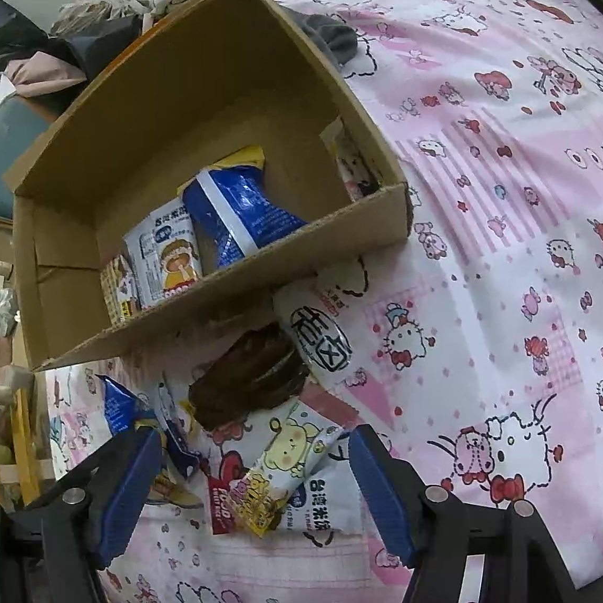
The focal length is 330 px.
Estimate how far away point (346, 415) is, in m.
0.181
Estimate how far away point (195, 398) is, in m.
0.229
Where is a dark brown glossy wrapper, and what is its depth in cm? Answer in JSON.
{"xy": [246, 379], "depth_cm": 21.1}
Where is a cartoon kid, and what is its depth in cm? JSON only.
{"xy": [168, 259], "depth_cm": 24.2}
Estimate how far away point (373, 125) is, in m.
0.094
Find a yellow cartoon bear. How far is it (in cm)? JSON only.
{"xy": [293, 455], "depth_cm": 17.5}
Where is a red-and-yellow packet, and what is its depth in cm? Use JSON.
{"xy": [235, 503], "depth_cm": 18.4}
